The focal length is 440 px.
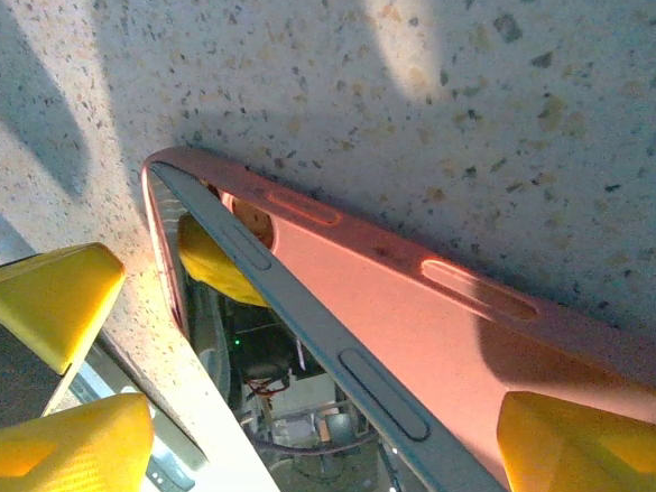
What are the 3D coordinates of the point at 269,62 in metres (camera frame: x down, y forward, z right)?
(-0.042, 0.100, -0.013)

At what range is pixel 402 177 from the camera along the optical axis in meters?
0.094

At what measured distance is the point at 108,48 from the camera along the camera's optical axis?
0.418 feet

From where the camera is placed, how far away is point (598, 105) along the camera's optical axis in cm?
7.0

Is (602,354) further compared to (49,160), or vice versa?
(49,160)

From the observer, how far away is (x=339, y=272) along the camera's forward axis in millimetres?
106

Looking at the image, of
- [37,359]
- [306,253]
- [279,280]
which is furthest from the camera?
[37,359]

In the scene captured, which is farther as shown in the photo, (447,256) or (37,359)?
(37,359)

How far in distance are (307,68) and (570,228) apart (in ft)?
0.201

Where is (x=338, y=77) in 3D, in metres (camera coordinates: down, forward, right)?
(-0.035, 0.092, 0.002)

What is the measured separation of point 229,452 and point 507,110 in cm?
19.5

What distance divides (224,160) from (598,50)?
3.40 inches

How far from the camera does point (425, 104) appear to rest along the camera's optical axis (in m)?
0.085

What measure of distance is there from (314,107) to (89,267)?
0.100 meters

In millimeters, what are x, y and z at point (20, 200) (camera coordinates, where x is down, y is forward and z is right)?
(-23, 213, -153)

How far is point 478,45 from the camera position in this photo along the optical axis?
0.247 feet

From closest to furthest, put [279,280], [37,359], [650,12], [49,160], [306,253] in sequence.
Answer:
[650,12], [279,280], [306,253], [37,359], [49,160]

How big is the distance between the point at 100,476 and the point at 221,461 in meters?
0.161

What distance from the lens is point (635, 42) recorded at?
0.211 feet

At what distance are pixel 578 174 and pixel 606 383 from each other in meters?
0.038

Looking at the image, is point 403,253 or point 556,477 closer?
point 556,477

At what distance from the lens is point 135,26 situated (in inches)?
4.63

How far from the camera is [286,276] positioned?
3.33 inches
